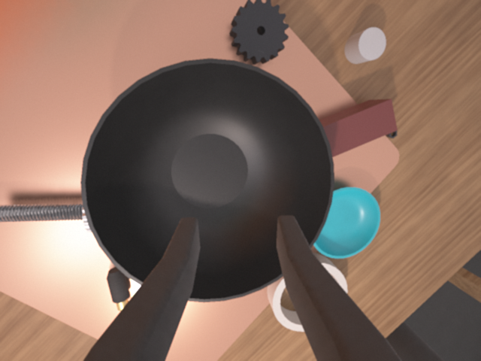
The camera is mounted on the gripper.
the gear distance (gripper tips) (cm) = 21.4
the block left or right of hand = right
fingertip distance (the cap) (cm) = 24.5
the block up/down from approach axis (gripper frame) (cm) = up by 0.2
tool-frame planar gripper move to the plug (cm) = left by 12.4 / down by 15.6
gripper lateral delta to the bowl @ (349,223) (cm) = right by 13.6
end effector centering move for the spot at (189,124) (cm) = left by 4.5 / up by 0.3
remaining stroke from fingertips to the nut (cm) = 21.7
